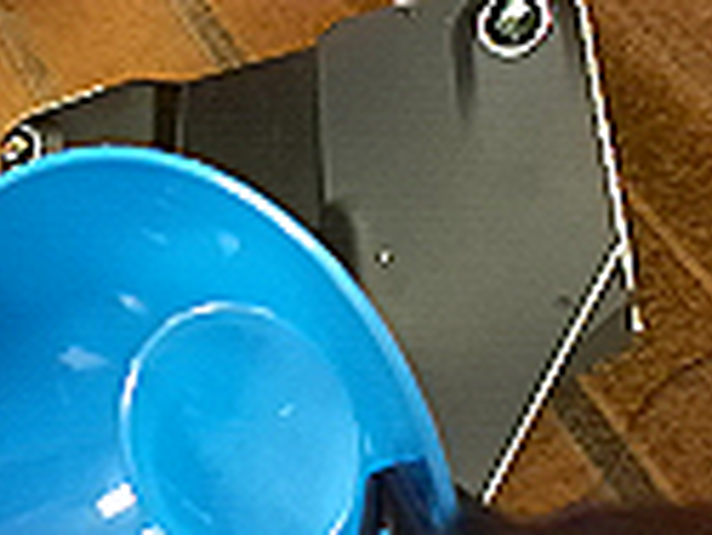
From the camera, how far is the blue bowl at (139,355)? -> approximately 0.187 metres
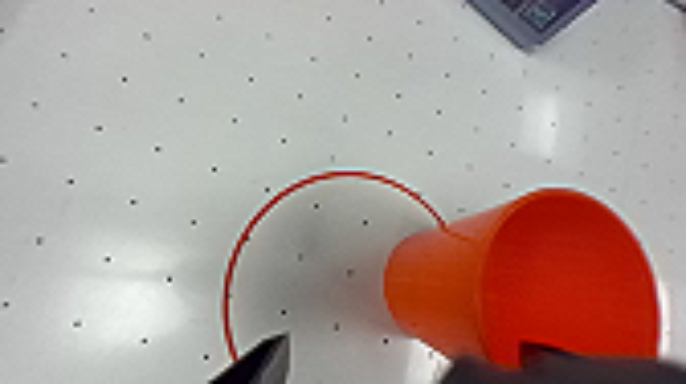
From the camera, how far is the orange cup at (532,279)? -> approximately 0.170 metres
